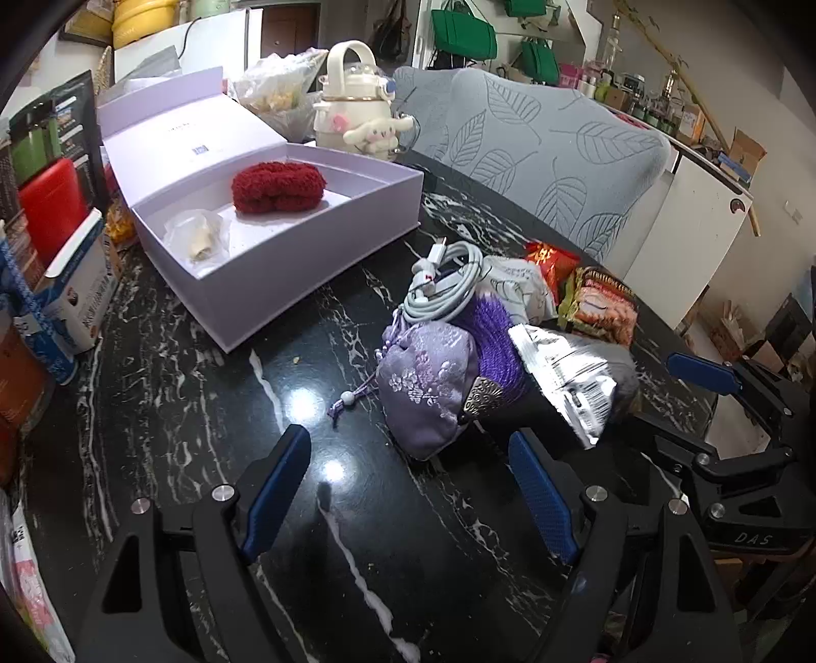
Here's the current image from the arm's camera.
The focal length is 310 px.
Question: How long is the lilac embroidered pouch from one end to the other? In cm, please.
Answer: 6.0

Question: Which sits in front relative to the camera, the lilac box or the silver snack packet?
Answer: silver snack packet

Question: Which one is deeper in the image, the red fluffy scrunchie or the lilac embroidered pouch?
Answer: red fluffy scrunchie

